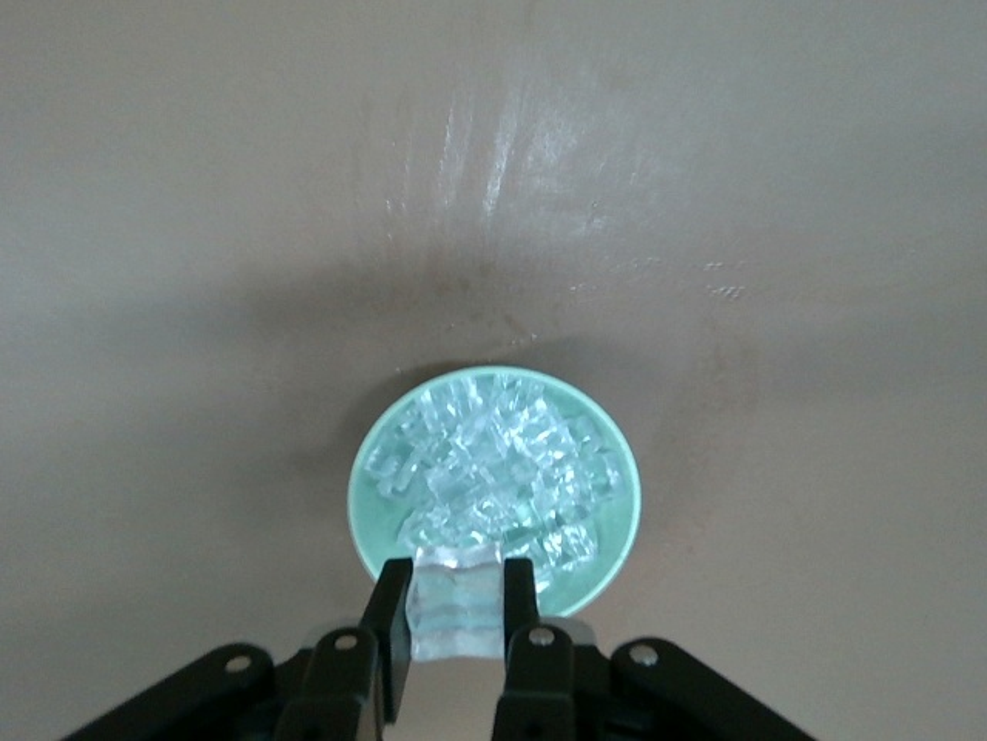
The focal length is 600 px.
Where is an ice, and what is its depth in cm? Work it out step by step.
Pixel: (454, 610)
Opposite edges: (452, 549), (457, 655)
Size in pixels = sqrt((457 - 452)**2 + (655 - 549)**2) = 106 px
Real size ~ 2.6 cm
Distance = focal length * real size / size in pixels = 600 * 2.6 / 106 = 14.7 cm
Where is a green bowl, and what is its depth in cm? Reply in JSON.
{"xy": [375, 516], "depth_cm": 28.1}
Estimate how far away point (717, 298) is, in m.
0.30
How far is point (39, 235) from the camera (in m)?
0.29
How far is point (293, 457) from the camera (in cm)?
32.2
